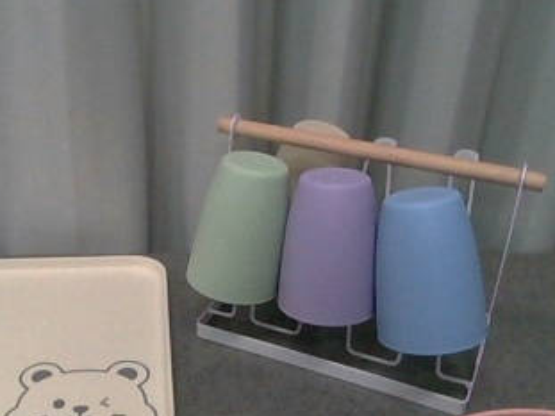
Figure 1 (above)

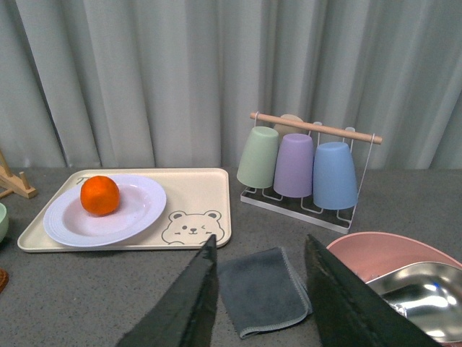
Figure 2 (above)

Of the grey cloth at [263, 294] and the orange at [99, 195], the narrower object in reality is the orange.
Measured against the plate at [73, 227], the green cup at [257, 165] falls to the right in the image.
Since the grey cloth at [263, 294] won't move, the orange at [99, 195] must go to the right in the image to meet it.
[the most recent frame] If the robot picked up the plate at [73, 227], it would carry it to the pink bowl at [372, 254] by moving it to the right in the frame.
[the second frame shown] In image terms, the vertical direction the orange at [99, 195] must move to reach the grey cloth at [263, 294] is down.
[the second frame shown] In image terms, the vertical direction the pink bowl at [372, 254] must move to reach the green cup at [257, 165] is up.
